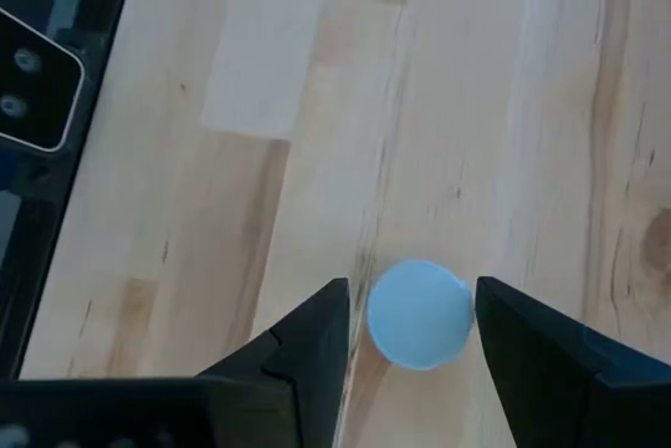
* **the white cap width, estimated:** 2.6cm
